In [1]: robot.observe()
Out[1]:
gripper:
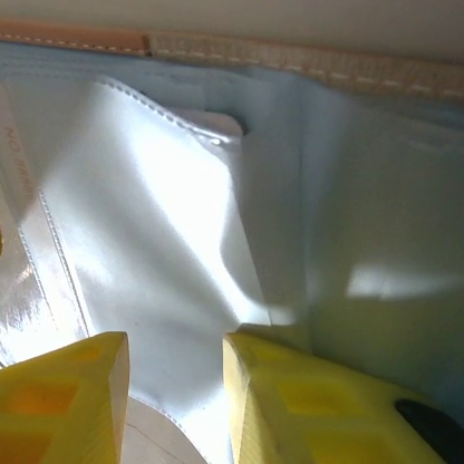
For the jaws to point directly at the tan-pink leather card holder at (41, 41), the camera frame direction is up.
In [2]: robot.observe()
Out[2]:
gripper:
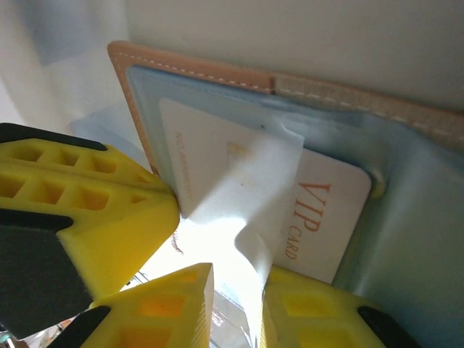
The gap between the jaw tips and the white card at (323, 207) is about 0.047m.
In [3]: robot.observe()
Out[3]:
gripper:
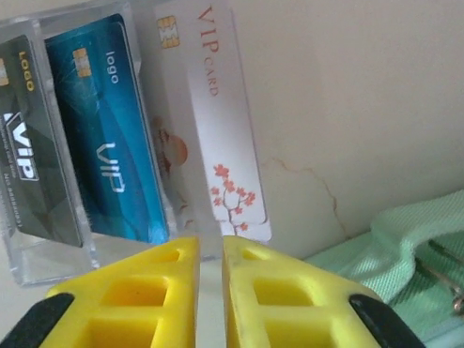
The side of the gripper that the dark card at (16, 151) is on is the left.
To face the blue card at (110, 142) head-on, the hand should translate 0.040m to the left and 0.001m up.
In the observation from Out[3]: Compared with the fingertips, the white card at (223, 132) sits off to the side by 0.004m to the right.
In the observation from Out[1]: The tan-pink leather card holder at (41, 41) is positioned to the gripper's left.
